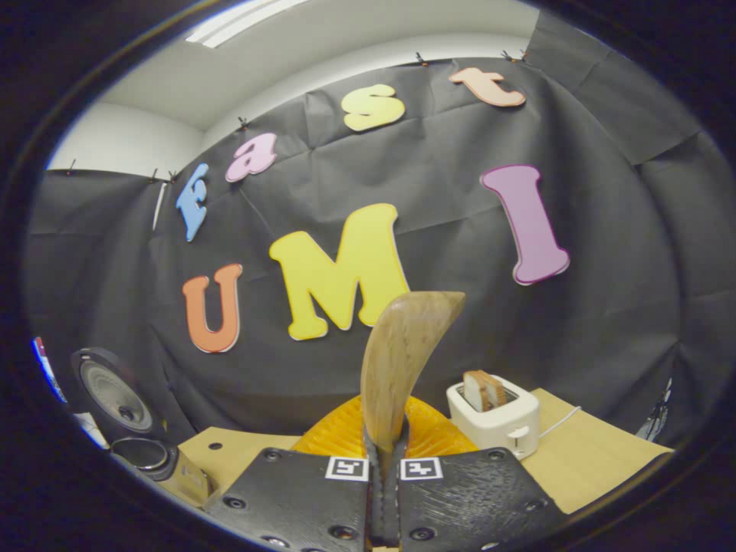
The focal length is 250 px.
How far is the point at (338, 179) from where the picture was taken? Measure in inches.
25.7 in

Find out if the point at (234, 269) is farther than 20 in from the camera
Yes

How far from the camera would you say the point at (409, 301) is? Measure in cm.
9.1 cm

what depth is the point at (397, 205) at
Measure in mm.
586 mm

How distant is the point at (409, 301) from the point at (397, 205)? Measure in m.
0.538 m

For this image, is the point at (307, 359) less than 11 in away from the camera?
No

